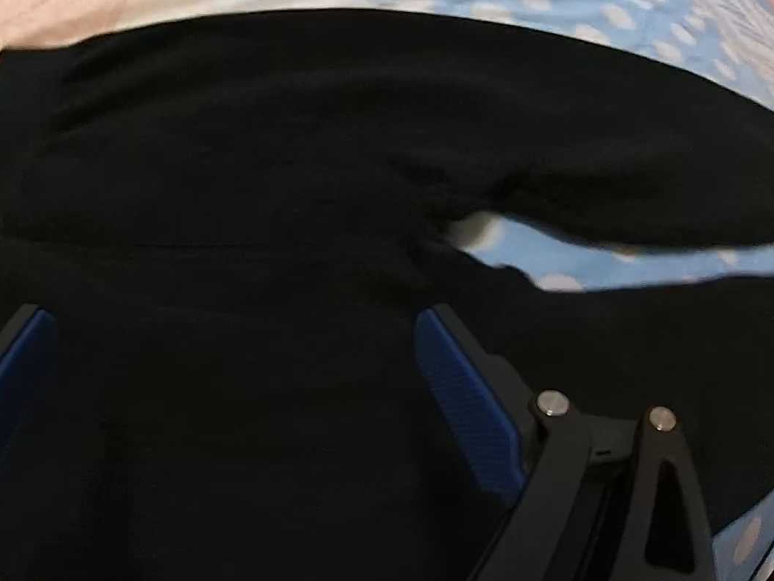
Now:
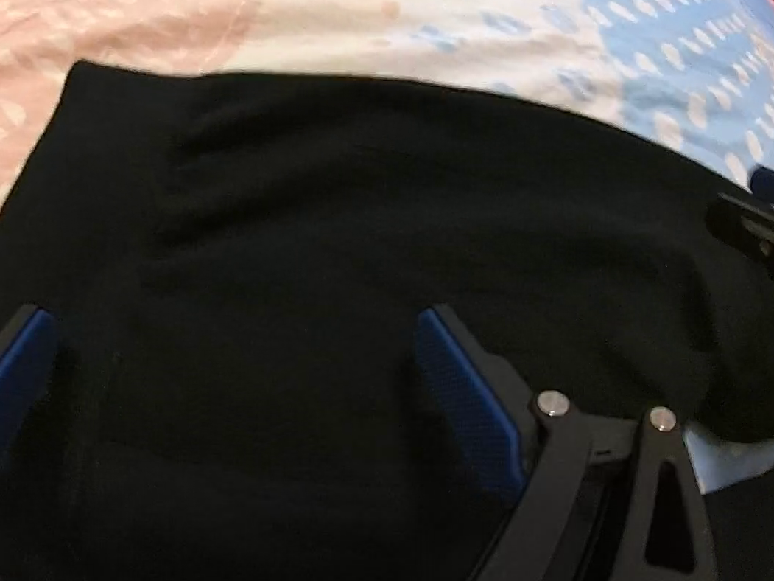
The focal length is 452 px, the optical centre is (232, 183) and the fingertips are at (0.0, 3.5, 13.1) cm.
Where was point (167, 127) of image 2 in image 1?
[51, 73]
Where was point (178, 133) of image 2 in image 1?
[57, 75]
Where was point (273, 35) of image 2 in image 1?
[136, 17]
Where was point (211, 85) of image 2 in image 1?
[79, 47]
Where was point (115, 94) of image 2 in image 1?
[21, 64]
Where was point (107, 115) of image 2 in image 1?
[13, 78]
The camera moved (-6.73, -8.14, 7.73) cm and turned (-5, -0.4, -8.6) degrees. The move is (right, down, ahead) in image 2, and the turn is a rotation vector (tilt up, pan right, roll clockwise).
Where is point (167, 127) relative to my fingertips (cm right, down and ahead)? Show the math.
Match in image 1: (51, 73)
Lens distortion: too large to triangulate
Depth: about 15.8 cm
Right of the camera = (x - centre x) * depth / focal length = (167 - 232) * 15.8 / 452 = -2.3 cm
Down from the camera = (y - centre y) * depth / focal length = (127 - 183) * 15.8 / 452 = -2.0 cm
Offset = (right, down, depth) - fingertips = (-2.3, -2.0, 15.8) - (0.0, 3.5, 13.1) = (-2.3, -5.5, 2.7) cm
Between the fingers? no
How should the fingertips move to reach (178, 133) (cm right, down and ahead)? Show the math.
Match in image 1: (57, 75)
Lens distortion: too large to triangulate
Depth: about 15.8 cm
Right of the camera = (x - centre x) * depth / focal length = (178 - 232) * 15.8 / 452 = -1.9 cm
Down from the camera = (y - centre y) * depth / focal length = (133 - 183) * 15.8 / 452 = -1.7 cm
Offset = (right, down, depth) - fingertips = (-1.9, -1.7, 15.8) - (0.0, 3.5, 13.1) = (-1.9, -5.2, 2.7) cm
Between the fingers? no
